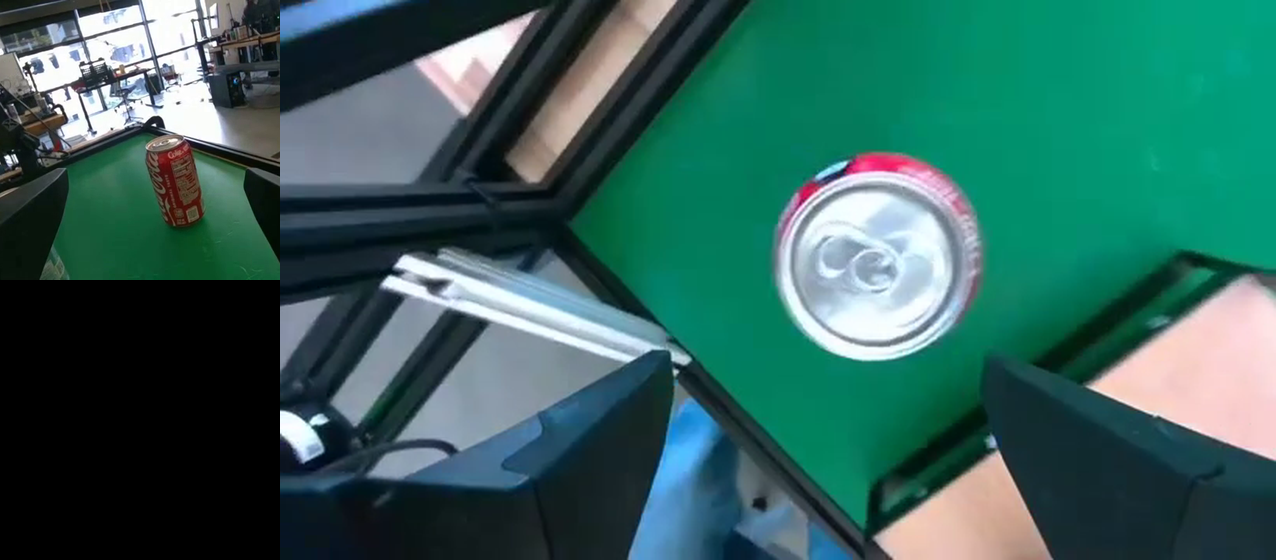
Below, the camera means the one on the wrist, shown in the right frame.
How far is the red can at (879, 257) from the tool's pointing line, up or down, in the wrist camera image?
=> 1.4 cm up.
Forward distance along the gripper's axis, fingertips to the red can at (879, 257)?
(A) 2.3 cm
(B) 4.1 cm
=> (B) 4.1 cm
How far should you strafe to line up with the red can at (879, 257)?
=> 1.7 cm right.
